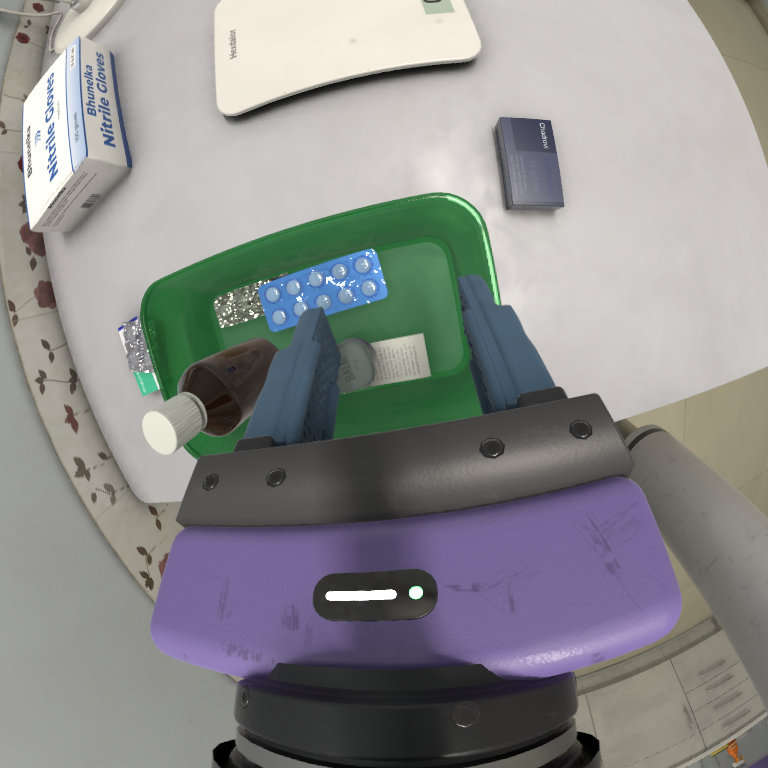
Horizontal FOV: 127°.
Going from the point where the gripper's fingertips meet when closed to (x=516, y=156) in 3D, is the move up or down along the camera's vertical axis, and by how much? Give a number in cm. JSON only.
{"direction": "up", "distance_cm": 13.0}

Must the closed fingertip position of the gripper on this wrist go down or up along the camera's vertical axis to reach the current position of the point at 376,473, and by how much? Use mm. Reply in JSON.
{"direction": "down", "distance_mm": 46}

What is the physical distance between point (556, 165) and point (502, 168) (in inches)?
1.61

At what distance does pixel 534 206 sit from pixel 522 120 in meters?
0.068

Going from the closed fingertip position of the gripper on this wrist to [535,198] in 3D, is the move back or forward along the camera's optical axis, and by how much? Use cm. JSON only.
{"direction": "forward", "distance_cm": 5.3}

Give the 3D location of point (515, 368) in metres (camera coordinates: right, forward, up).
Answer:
(0.035, 0.087, 0.004)

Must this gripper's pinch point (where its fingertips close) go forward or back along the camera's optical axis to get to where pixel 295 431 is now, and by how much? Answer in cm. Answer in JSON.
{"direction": "back", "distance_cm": 5.7}

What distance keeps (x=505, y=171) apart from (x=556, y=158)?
0.041 meters

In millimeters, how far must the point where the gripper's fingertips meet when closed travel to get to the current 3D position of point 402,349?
112

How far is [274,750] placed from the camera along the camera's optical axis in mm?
26

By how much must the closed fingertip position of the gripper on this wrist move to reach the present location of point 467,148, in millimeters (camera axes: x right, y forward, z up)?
(58, 64, 148)

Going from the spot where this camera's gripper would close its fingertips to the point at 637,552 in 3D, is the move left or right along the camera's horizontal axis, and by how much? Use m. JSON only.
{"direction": "right", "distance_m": 0.032}

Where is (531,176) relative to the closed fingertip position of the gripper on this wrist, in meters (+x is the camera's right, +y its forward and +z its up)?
(0.098, 0.048, 0.116)

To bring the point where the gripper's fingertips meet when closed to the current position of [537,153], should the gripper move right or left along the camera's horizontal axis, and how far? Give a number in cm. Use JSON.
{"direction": "right", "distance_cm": 10.4}

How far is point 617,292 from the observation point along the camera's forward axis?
0.232m

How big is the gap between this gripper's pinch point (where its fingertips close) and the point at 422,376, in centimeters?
12.2

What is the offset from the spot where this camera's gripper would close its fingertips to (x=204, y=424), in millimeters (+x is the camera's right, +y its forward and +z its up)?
(-106, 26, -52)

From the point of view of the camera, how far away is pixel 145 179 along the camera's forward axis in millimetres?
240

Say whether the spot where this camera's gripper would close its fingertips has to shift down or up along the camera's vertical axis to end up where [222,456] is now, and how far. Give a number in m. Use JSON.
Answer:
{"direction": "down", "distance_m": 0.046}

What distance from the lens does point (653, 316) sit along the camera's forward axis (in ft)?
0.765
